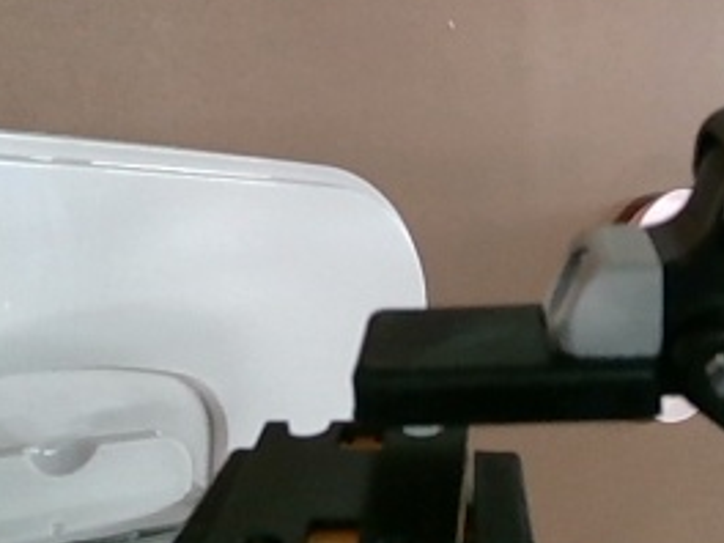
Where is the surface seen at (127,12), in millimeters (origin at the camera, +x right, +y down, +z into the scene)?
(-113, -125, 510)

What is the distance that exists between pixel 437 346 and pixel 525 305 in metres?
0.016

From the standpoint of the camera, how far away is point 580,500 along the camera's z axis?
2.602 ft

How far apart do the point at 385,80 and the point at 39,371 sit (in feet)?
1.116

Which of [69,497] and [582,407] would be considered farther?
[69,497]

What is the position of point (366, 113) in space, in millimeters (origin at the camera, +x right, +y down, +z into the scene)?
(3, -93, 617)

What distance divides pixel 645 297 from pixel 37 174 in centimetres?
23.8

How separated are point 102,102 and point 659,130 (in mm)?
479

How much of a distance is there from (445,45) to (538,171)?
0.405 feet

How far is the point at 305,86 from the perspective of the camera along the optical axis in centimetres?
58.6

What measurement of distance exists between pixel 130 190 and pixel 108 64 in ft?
0.577

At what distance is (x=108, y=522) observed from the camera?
1.177 feet

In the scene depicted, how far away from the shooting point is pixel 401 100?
63.5 centimetres

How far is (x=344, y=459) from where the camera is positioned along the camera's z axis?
0.136m

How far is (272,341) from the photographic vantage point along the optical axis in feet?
1.302

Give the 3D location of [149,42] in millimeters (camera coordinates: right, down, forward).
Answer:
(-104, -113, 519)

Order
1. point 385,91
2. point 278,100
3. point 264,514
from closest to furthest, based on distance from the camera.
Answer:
1. point 264,514
2. point 278,100
3. point 385,91

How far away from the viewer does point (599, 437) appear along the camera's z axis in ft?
2.640

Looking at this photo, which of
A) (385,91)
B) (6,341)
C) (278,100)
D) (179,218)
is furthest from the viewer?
(385,91)

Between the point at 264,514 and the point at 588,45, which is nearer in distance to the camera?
the point at 264,514

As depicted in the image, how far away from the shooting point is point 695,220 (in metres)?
0.140

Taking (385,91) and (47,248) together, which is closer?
(47,248)

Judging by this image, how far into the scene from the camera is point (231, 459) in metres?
0.141
